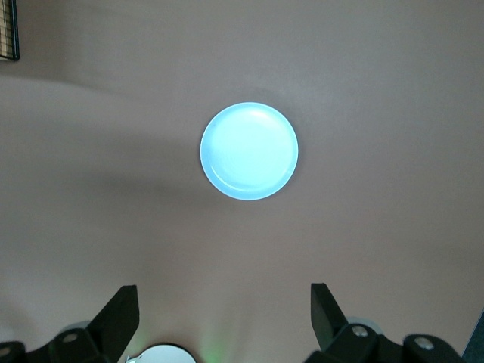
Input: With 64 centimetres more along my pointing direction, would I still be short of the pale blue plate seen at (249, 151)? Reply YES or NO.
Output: NO
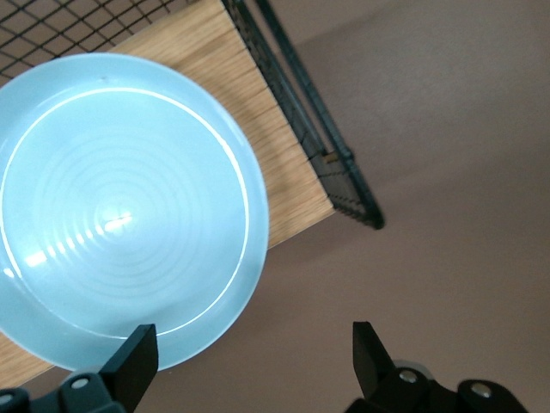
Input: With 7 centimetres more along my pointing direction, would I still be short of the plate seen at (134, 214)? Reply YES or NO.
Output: NO
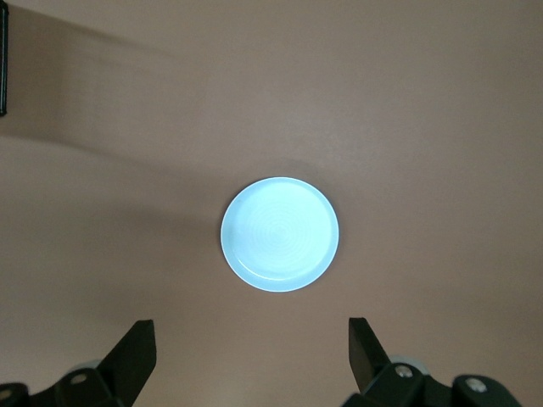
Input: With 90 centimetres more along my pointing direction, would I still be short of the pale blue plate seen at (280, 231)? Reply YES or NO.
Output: NO
